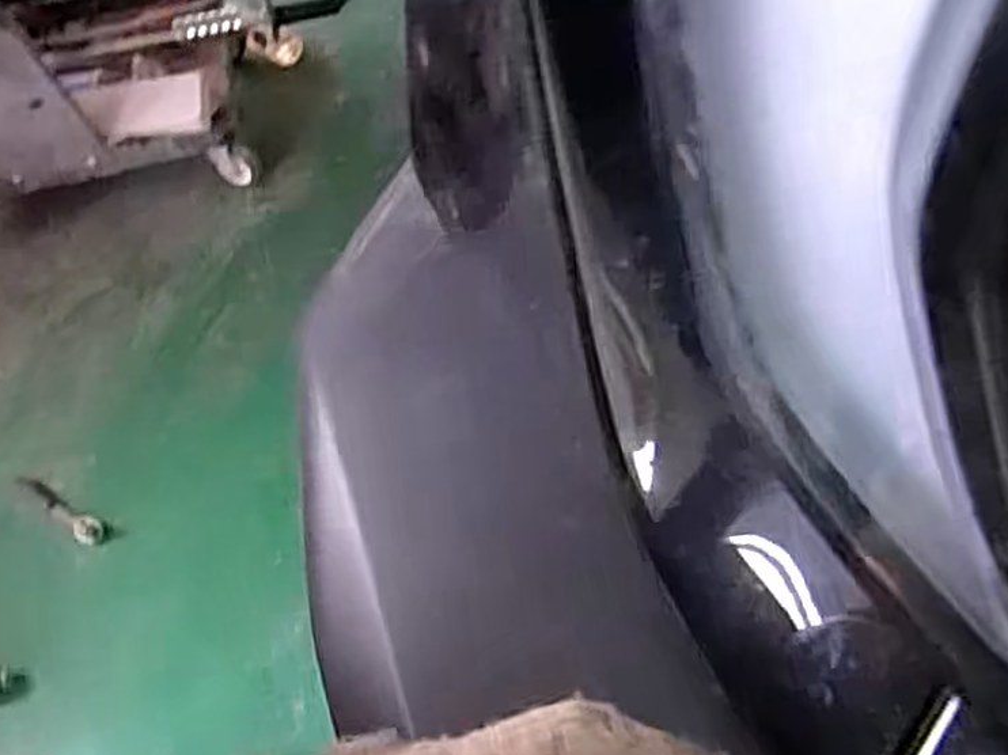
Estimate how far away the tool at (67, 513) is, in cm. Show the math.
Edges: (16, 478), (112, 538)
Physical size across the view ≈ 14.3 cm
Size in pixels = √((112 - 16)² + (538 - 478)²) = 113 px
Focal length ≈ 940 px
Distance from the camera = focal length · physical size / size in pixels = 940 · 14.3 / 113 = 119.0 cm
